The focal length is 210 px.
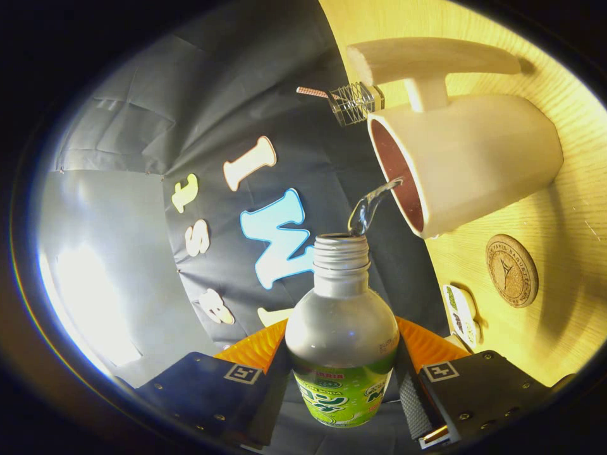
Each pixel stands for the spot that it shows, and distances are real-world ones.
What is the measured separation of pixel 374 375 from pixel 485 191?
0.12 meters

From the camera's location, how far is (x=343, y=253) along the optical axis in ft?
0.32

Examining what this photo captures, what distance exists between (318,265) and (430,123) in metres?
0.09

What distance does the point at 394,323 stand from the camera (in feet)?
0.31

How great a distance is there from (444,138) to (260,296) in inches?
33.76

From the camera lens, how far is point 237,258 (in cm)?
85.0

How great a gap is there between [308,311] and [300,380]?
62 mm

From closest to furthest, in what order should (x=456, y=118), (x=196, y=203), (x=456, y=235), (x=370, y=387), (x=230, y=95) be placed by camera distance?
(x=456, y=118) < (x=370, y=387) < (x=456, y=235) < (x=230, y=95) < (x=196, y=203)

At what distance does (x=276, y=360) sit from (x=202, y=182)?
1.09 metres

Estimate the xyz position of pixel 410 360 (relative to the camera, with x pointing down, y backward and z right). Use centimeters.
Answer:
(7.3, -6.9, 4.7)

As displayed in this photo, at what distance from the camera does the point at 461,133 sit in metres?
0.05

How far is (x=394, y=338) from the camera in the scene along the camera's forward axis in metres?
0.09

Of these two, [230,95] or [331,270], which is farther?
[230,95]

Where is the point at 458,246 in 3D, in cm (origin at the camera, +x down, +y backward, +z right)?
(3.0, -23.9, 22.1)

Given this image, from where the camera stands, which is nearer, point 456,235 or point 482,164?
point 482,164

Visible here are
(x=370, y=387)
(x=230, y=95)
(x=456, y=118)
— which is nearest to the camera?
(x=456, y=118)

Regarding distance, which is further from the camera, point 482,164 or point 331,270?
point 331,270

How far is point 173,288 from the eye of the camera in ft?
3.80

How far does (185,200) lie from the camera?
1.05m

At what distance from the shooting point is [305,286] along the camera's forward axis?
27.82 inches

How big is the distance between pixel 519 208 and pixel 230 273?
95.7 cm

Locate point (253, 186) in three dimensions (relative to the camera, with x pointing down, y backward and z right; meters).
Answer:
(-0.191, -0.814, -0.206)

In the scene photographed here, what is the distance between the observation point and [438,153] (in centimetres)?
5.8
